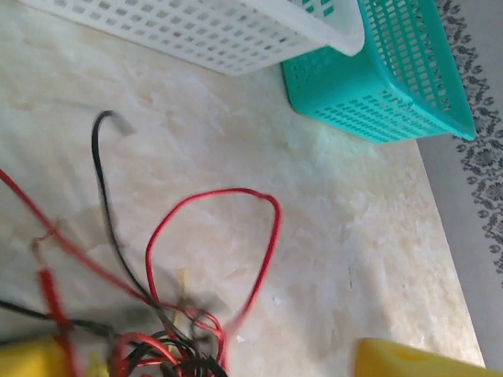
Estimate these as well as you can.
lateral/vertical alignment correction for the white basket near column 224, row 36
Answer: 0.8 cm to the right, then 7.9 cm up
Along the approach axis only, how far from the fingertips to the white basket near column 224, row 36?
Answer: 20.7 cm
